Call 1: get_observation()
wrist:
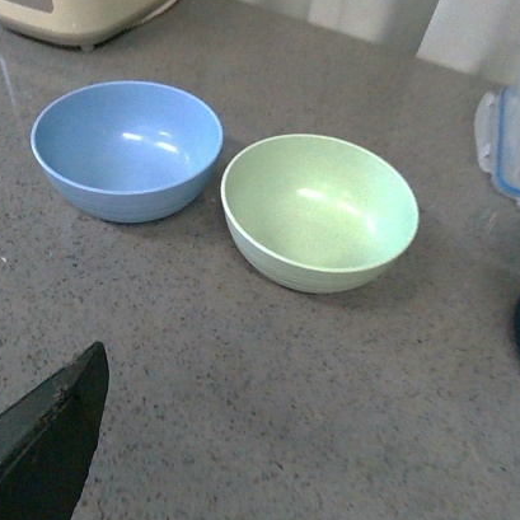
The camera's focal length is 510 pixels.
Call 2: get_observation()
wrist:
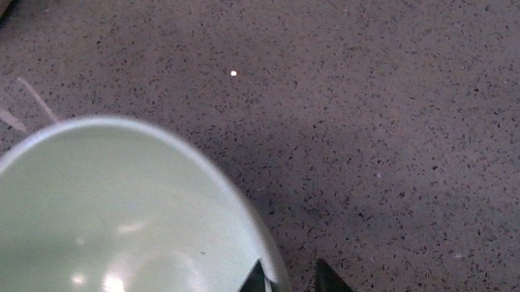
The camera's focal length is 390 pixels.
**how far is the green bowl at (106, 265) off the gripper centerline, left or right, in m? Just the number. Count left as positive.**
+0.074

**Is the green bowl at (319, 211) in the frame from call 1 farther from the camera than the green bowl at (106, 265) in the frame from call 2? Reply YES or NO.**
YES

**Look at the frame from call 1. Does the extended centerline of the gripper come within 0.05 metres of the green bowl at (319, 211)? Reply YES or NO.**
NO

